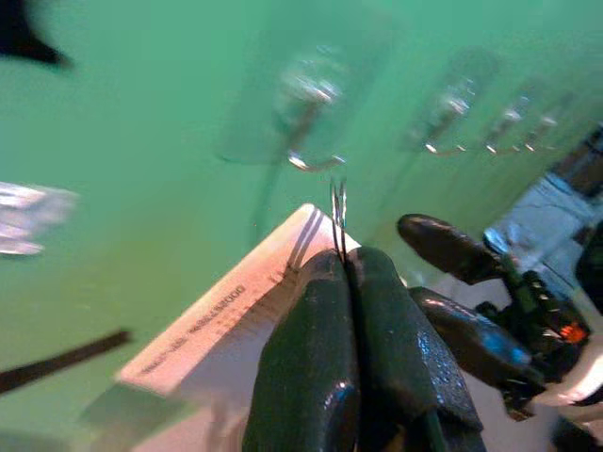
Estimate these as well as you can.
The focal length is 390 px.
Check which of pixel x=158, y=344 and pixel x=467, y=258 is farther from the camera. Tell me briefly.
Pixel x=467, y=258, I'd say.

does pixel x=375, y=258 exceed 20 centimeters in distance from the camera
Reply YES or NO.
NO

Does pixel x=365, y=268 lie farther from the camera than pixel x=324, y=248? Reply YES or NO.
NO

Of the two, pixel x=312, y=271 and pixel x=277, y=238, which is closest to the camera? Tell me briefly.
Going with pixel x=312, y=271.

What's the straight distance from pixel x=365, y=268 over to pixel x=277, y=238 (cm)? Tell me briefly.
About 4 centimeters.

